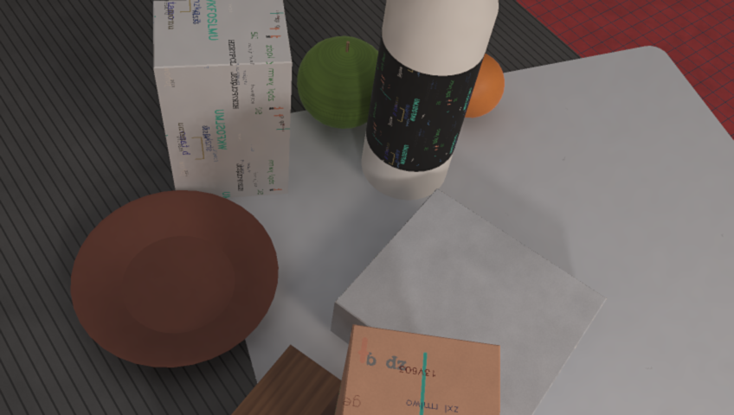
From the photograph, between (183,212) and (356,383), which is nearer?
(356,383)

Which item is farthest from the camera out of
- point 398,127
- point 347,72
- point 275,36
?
point 347,72

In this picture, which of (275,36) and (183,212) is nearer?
(275,36)

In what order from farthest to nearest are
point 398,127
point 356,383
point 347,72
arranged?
1. point 347,72
2. point 398,127
3. point 356,383

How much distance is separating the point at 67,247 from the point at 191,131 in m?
0.14

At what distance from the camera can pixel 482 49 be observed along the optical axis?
51.7cm

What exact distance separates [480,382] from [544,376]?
17.2 centimetres

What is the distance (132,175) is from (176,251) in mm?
88

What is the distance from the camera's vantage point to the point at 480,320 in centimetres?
52.7

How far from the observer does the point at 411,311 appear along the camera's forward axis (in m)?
0.53

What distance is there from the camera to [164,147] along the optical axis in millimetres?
646

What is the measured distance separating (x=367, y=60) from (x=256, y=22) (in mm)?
131

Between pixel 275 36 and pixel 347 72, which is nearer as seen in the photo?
pixel 275 36

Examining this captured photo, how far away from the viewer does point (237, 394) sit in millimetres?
529

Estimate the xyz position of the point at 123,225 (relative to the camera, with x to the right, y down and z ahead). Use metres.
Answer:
(-0.188, 0.014, 0.579)

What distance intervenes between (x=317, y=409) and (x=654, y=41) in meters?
1.82

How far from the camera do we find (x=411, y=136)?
1.873ft

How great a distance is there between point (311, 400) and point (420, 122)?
0.22 meters

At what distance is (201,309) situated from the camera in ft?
1.83

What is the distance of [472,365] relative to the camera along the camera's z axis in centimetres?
35.7

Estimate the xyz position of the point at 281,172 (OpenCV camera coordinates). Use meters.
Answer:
(-0.069, -0.028, 0.604)

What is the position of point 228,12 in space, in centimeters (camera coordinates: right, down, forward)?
(-9.7, -13.7, 52.6)

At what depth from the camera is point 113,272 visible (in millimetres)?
563
